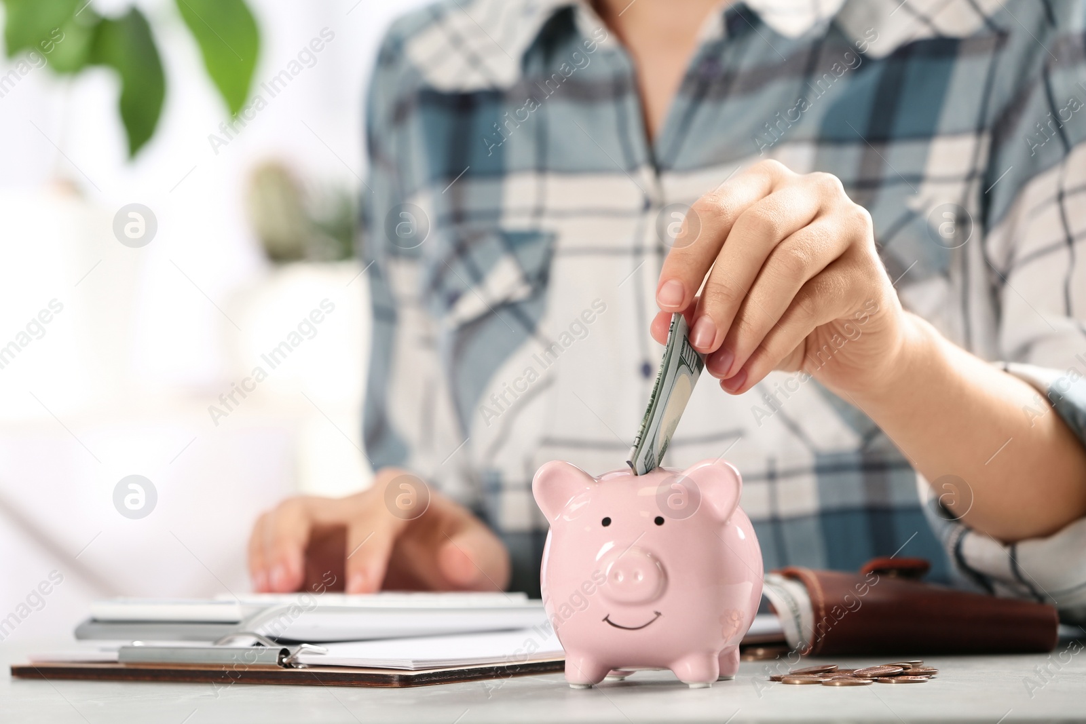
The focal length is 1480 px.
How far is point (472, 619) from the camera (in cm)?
73.0
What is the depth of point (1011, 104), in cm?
99.2
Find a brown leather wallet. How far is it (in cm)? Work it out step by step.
Position in the image: (917, 615)
Endpoints: (778, 571), (1058, 630)
Apparent size = √((1058 - 778)² + (630 - 571)²) = 286 px
Physical size ≈ 13.2 cm
Depth = focal length · physical size / apparent size = 1480 · 13.2 / 286 = 68.3 cm
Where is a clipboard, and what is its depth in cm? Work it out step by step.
Position in the image: (263, 668)
Endpoints: (11, 668), (563, 668)
Apparent size = 563 - 11 = 552 px
Physical size ≈ 24.1 cm
Depth = focal length · physical size / apparent size = 1480 · 24.1 / 552 = 64.6 cm
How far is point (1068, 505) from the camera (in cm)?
76.8
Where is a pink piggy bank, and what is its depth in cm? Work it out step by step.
Position in the image: (647, 571)
Endpoints: (537, 473), (738, 651)
Apparent size = √((738 - 537)² + (651 - 473)²) = 268 px
Physical size ≈ 11.0 cm
Depth = focal length · physical size / apparent size = 1480 · 11.0 / 268 = 60.7 cm
